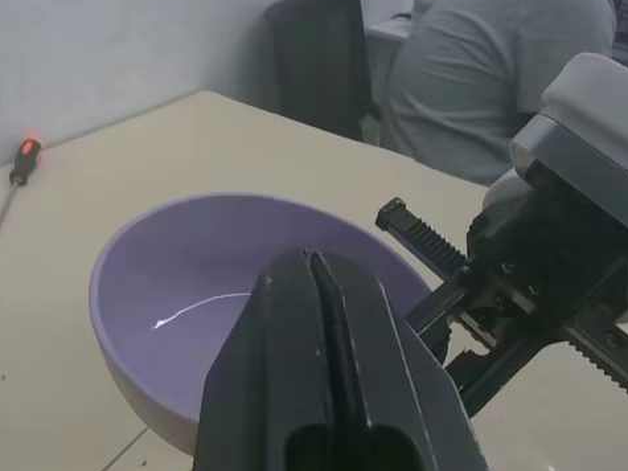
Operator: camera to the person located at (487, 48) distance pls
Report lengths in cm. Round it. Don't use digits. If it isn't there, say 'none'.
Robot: eighty-six centimetres
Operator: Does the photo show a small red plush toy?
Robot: no
